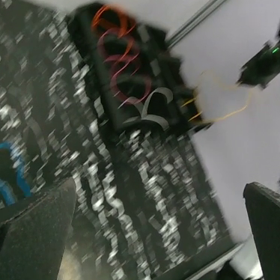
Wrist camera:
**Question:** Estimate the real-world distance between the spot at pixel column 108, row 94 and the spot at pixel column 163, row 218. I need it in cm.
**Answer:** Best guess: 32.7 centimetres.

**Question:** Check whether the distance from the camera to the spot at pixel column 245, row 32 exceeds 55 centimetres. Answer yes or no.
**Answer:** Yes

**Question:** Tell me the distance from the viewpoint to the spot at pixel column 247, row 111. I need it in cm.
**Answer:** About 88.3 centimetres from the camera.

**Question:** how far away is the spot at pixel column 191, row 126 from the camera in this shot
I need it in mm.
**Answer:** Maybe 830 millimetres.

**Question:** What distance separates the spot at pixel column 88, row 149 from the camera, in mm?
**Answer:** Approximately 643 millimetres.

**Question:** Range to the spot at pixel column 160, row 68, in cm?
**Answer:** 86.3 centimetres or so.

